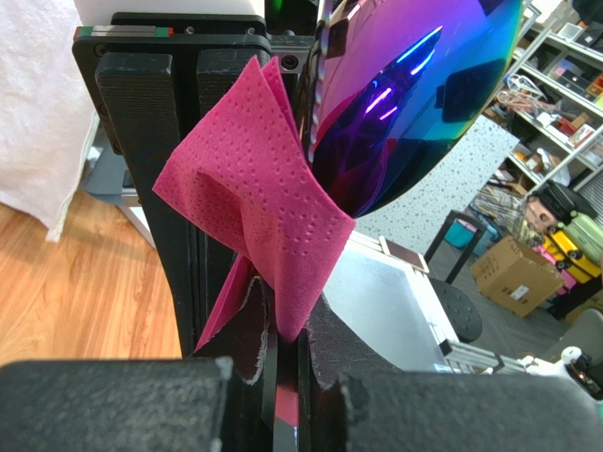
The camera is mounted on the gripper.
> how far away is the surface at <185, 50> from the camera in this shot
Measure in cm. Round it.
12 cm.
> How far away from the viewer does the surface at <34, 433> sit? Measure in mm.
29 mm.
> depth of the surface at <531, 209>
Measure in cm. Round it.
400 cm.
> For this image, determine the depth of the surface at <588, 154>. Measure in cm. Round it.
410 cm.
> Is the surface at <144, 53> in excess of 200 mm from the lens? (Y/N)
N.
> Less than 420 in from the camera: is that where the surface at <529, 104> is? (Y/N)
Y.
